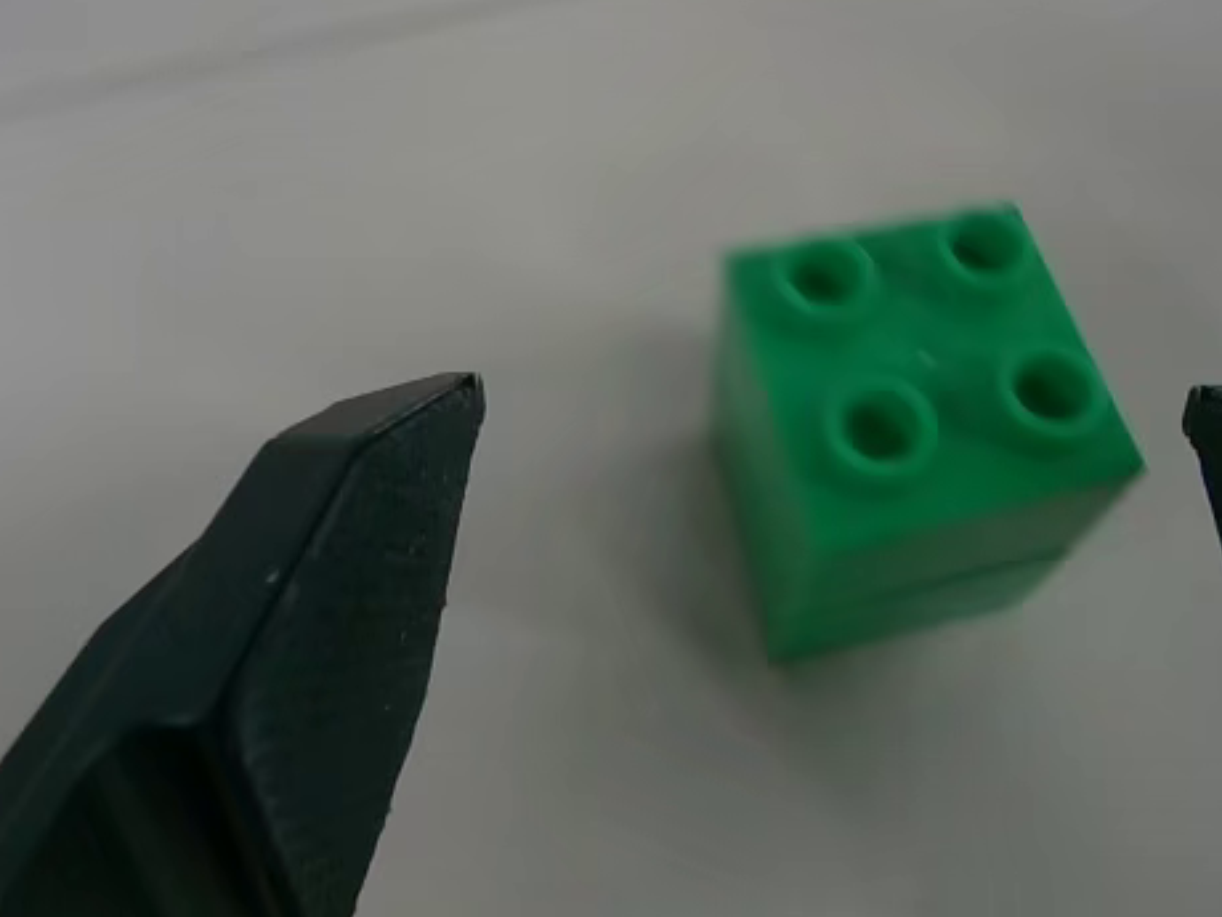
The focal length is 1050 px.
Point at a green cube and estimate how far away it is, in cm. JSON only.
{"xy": [923, 439], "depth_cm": 9.5}
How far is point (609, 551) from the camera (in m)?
0.120
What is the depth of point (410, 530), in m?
0.080
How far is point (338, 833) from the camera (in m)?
0.067
